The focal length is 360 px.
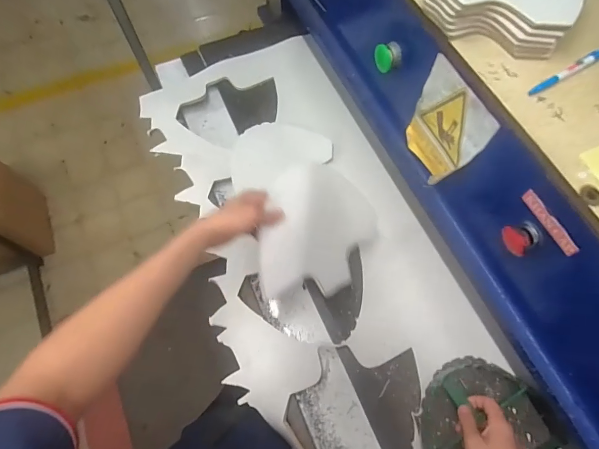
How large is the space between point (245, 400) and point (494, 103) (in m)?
0.56

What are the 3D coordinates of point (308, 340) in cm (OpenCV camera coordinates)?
(1.7, 20.6, 63.5)

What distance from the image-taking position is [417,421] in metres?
0.55

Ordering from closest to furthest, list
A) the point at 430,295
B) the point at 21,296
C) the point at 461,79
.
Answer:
the point at 461,79, the point at 430,295, the point at 21,296

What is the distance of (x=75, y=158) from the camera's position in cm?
193.1

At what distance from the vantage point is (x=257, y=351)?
0.61 m

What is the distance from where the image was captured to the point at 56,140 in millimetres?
1945

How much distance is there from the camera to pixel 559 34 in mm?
417

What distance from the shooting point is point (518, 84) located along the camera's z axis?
424 mm

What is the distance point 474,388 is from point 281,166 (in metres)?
0.53

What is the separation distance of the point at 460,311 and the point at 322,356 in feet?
0.84

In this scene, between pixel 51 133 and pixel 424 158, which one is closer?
pixel 424 158

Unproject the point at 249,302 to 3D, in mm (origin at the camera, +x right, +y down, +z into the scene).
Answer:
(-88, 141, 652)

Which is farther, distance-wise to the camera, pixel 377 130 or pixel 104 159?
pixel 104 159

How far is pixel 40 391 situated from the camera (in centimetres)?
33.2

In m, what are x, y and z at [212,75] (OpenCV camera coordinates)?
(-0.206, -0.353, 0.876)

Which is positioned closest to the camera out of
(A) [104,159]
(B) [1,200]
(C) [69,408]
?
(C) [69,408]

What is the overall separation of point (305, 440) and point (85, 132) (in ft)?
6.55

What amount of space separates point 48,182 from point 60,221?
0.749 feet

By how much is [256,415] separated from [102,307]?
0.31 m

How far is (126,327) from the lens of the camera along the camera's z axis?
407mm

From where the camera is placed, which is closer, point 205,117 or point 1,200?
point 205,117

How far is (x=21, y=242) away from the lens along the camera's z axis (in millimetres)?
1545
